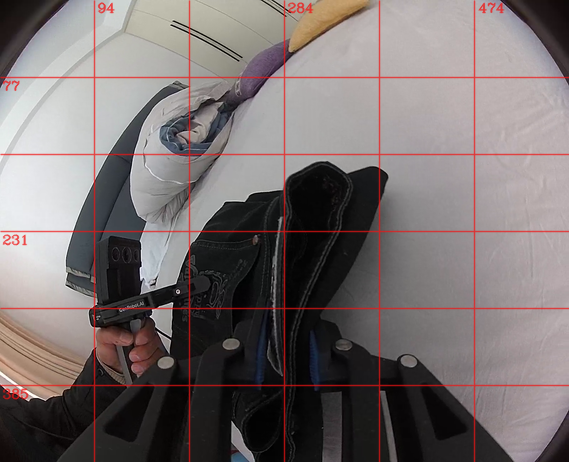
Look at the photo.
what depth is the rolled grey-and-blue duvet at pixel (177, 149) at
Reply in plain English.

Approximately 63.1 cm.

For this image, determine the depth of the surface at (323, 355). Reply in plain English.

Estimated at 7.6 cm.

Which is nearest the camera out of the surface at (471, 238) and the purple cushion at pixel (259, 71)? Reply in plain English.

It's the surface at (471, 238).

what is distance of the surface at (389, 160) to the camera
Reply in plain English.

About 16.2 cm.

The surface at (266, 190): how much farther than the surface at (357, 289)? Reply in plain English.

The surface at (266, 190) sits 17.3 cm further back.

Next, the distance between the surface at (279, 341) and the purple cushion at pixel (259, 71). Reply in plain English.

Approximately 102.6 cm.

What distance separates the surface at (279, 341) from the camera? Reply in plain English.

It's about 9.3 cm away.

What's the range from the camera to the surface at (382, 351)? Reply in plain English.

11.4 cm, roughly.

